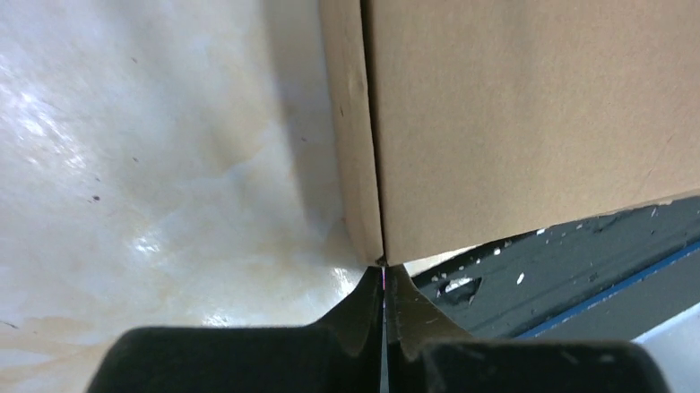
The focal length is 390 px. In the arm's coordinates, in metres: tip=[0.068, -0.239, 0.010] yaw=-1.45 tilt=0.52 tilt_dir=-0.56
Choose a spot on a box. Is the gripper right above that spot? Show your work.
Box: at (534, 114)
Spot straight below the gripper: (384, 262)
Offset right in the picture ≈ 0.043 m
Offset up in the picture ≈ 0.058 m
Picture right, in the arm's axes = (cos(yaw), sin(yaw)) = (cos(-1.45), sin(-1.45)) = (0.121, -0.993)
Picture up, in the arm's axes = (-sin(yaw), cos(yaw)) = (0.993, 0.121)
Move = offset right * picture right + offset up * picture up = 0.043 * (0.121, -0.993) + 0.058 * (0.993, 0.121) = (0.063, -0.036) m
New position = tip + move = (0.068, -0.239) + (0.063, -0.036) = (0.131, -0.275) m
Length of the move = sqrt(0.063^2 + (-0.036)^2) = 0.073 m
Lined up (within 0.02 m)? 0.073 >= 0.02, so no
